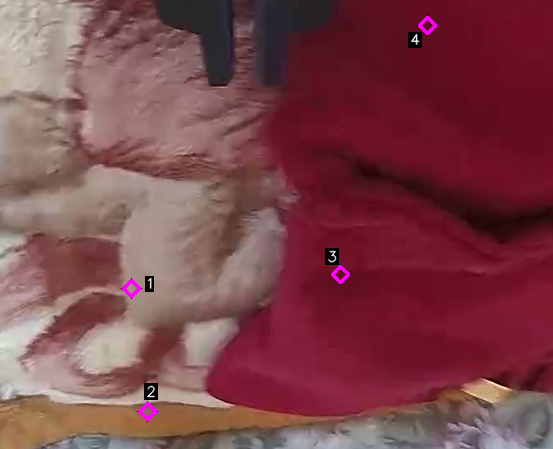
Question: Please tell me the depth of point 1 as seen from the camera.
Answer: Its depth is about 8.2in.

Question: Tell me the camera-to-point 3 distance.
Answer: About 7.0in.

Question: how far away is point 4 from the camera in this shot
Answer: 5.2in from the camera.

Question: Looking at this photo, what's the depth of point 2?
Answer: 11.4in from the camera.

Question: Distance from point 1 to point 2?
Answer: I'd say 4.7in.

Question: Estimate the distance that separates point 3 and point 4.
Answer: They're about 3.5in apart.

